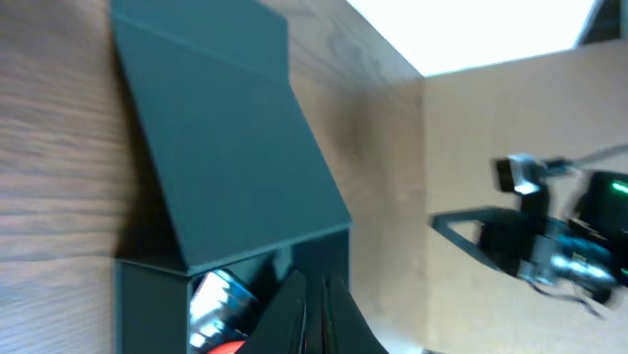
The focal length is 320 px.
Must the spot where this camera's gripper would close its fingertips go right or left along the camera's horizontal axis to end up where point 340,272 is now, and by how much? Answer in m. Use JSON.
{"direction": "right", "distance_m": 0.027}

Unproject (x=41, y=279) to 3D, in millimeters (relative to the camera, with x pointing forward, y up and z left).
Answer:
(181, -59, 158)

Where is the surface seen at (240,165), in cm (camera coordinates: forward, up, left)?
(24.0, 0.9, 5.7)

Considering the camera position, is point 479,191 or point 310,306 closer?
point 310,306

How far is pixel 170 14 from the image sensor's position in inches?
9.98

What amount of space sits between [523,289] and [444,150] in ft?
1.349

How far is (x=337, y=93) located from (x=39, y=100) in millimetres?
373

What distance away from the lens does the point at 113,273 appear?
213mm

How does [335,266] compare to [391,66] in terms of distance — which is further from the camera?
[391,66]

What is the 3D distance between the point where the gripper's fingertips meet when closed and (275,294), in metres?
0.271

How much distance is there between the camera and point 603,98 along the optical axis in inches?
28.77

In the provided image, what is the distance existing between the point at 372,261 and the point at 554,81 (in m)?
0.645

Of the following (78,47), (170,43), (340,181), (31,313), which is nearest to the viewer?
(31,313)

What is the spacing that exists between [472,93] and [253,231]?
0.841m

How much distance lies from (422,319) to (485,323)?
0.550 feet

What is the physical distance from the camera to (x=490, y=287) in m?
0.855

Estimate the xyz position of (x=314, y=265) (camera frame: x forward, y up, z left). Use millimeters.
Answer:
(355, -97, 2)

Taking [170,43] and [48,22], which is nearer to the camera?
[48,22]

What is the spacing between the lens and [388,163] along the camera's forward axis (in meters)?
0.669

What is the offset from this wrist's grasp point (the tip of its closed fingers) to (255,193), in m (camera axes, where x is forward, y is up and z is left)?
(0.142, 0.022, 0.044)

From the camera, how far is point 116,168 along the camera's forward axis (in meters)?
0.217

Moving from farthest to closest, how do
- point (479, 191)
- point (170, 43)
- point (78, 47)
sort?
point (479, 191) → point (170, 43) → point (78, 47)

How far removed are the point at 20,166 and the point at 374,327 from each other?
0.574 meters

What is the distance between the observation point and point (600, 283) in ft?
1.073

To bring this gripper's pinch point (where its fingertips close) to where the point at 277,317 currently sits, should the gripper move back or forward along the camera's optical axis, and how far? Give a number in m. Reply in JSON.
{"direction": "back", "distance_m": 0.029}

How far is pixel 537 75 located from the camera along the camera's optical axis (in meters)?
0.790

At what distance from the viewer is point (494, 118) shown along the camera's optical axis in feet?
2.750
